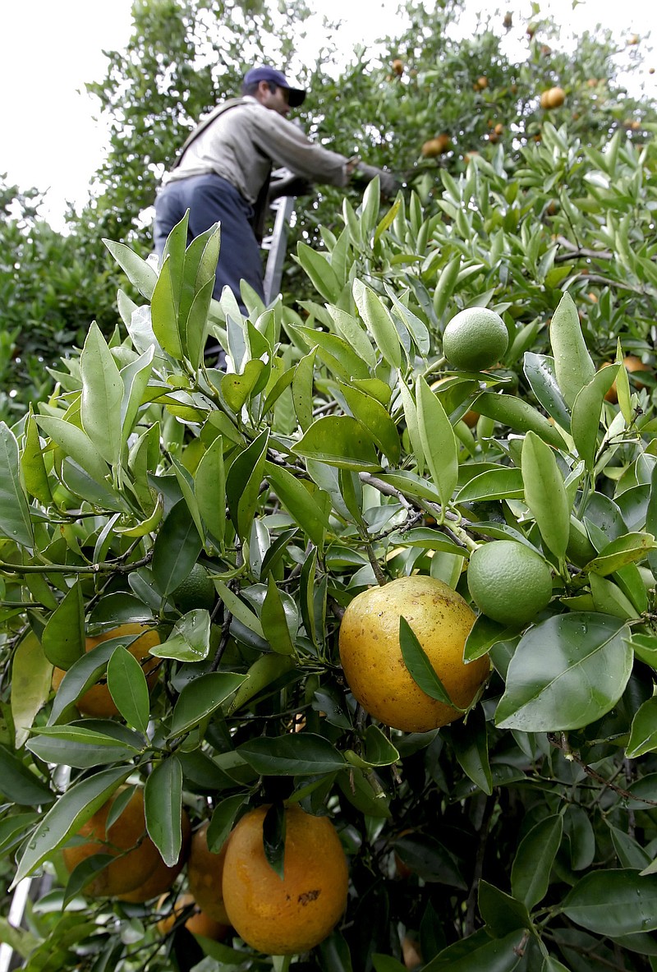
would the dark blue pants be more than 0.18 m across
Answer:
Yes.
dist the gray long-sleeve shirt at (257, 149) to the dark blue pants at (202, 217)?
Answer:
0.53 m.
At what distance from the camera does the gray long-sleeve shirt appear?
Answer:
3.73 m.
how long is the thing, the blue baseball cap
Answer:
0.29 m.
